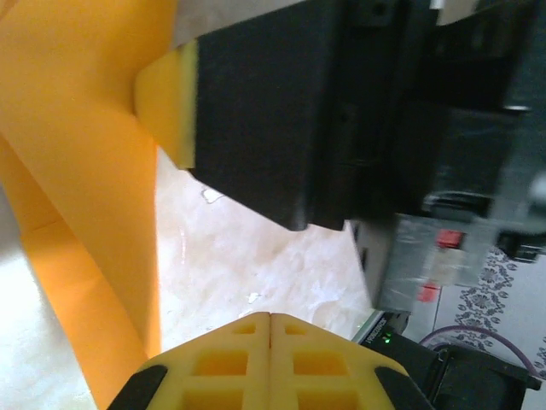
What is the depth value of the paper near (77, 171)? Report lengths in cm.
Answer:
Close to 10.5 cm.
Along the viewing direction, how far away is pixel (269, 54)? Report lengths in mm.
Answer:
Estimated at 78 mm.
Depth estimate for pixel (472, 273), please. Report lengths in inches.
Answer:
I'd say 2.8 in.
